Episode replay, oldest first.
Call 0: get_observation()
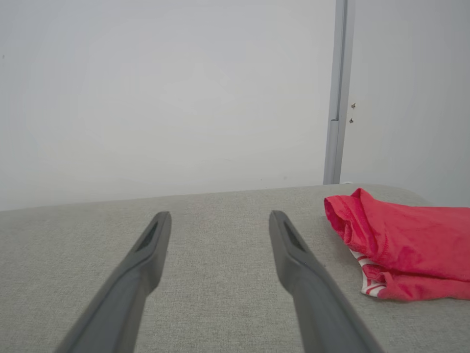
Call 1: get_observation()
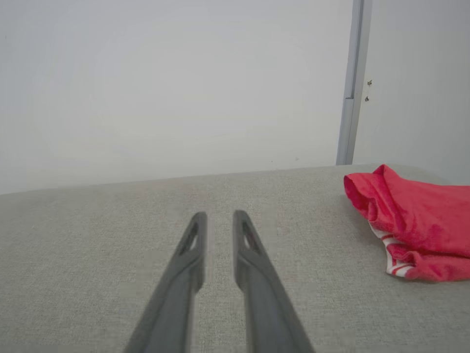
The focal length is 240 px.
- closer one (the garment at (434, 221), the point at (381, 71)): garment at (434, 221)
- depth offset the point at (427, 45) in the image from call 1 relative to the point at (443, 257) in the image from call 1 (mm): 350
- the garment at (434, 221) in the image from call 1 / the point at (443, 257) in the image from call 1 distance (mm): 35
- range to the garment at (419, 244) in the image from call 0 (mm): 270
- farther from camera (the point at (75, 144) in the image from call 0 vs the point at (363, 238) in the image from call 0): point at (75, 144) in the image from call 0
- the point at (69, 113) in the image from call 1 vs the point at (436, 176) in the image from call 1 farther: point at (69, 113) in the image from call 1
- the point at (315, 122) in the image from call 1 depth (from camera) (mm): 622
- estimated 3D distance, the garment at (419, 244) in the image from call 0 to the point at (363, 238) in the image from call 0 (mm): 62
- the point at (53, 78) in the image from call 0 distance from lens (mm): 547
